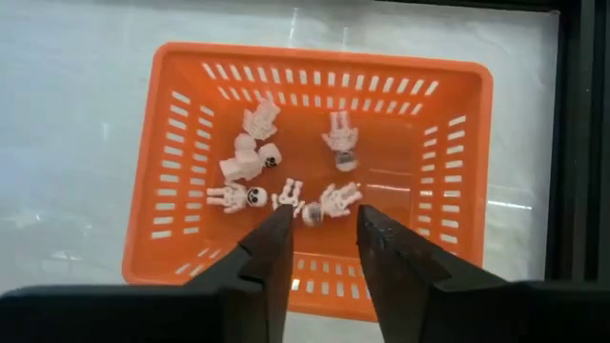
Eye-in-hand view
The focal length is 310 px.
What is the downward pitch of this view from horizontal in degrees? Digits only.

84

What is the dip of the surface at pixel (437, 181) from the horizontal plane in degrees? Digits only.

81

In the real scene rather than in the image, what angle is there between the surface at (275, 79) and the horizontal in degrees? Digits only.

79

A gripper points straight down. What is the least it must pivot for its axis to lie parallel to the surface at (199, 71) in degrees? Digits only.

14

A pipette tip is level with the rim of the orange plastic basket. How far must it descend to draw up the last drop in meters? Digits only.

0.052

